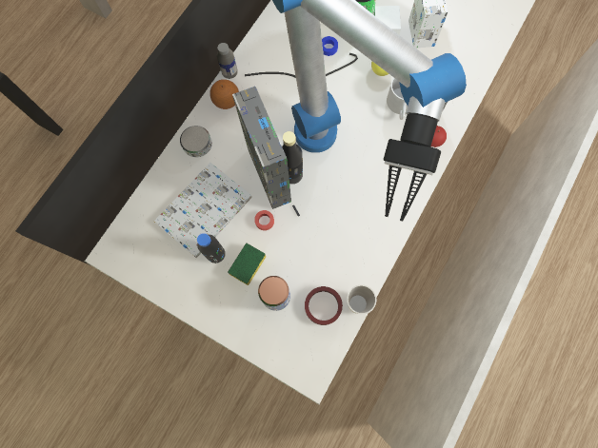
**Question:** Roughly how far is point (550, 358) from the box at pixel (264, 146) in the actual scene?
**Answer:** 1.65m.

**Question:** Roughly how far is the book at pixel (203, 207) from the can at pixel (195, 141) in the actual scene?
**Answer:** 0.19m.

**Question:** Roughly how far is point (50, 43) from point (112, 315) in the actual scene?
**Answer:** 1.45m.

